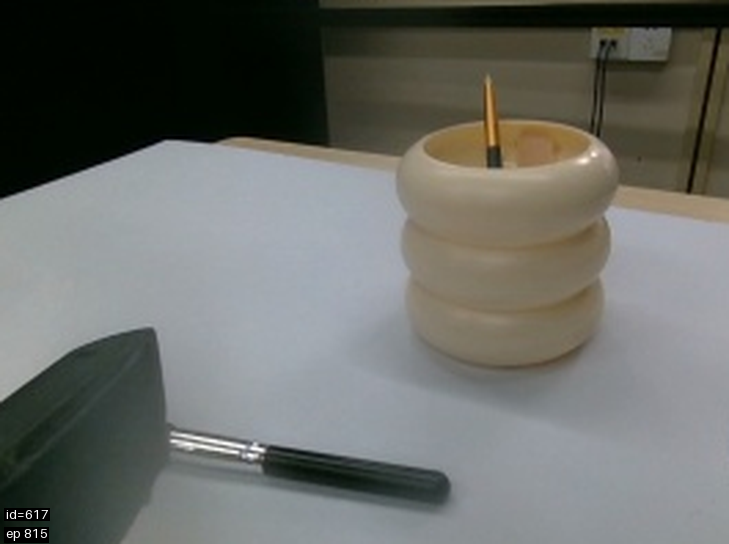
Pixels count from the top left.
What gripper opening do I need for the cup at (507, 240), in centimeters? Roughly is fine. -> Around 10 centimeters
